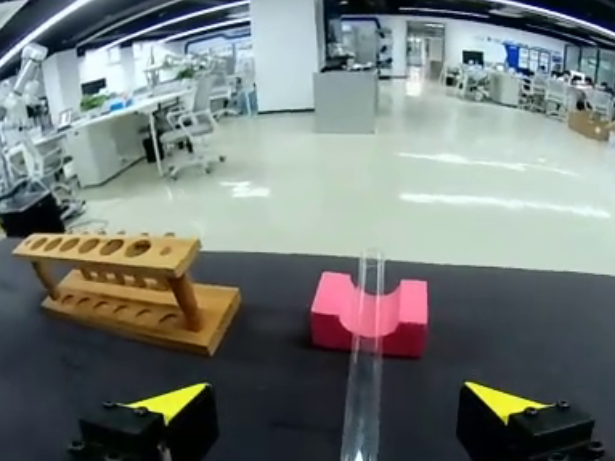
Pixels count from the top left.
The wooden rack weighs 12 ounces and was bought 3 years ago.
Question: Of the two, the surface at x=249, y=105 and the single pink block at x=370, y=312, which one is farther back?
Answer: The surface at x=249, y=105.

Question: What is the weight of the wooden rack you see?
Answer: 12 ounces

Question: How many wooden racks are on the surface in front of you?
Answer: There is one wooden rack.

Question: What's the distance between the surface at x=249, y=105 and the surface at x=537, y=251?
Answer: 15.3 ft.

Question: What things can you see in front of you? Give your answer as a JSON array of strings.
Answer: ["wooden test tube rack", "pink block with a curved notch", "clear tube", "black and yellow gripper fingers", "black table", "office chairs", "desks", "white pillar"]

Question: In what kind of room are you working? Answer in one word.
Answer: Office

